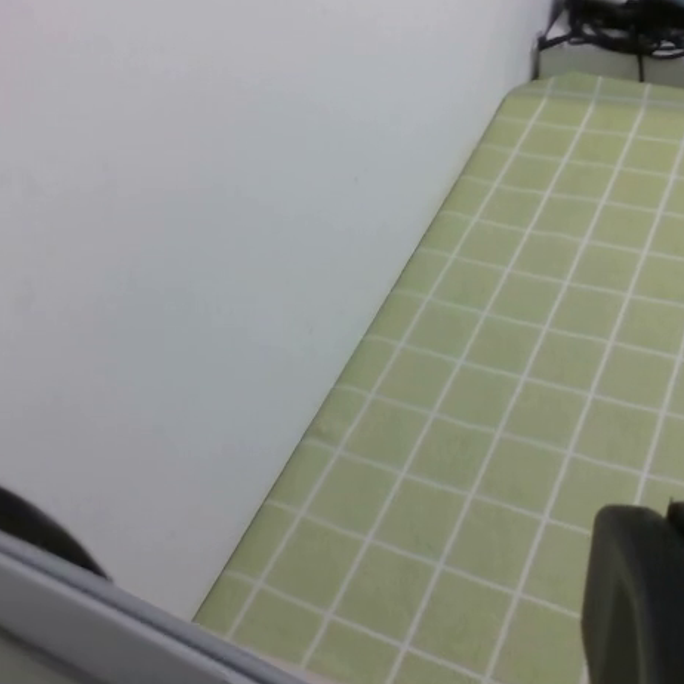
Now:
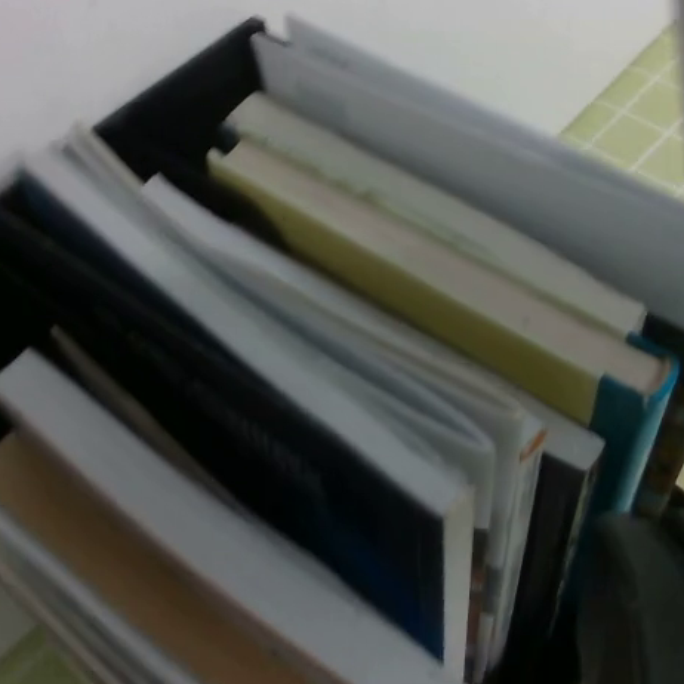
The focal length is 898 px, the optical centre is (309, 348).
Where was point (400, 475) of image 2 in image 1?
out of view
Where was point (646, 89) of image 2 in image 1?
[414, 313]
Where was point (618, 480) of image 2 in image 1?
out of view
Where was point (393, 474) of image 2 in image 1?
out of view
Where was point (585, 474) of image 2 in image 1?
out of view
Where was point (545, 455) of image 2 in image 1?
out of view
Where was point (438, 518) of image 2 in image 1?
out of view
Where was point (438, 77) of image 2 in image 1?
[143, 373]
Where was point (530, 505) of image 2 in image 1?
out of view
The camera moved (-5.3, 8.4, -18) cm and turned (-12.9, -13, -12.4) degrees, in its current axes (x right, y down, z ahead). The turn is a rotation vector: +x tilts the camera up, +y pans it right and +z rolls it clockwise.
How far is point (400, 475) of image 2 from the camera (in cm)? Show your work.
In image 1: out of view, so can't triangulate
Depth ≈ 24.6 cm
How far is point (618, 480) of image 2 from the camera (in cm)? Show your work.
In image 1: out of view, so can't triangulate
Depth ≈ 30.9 cm
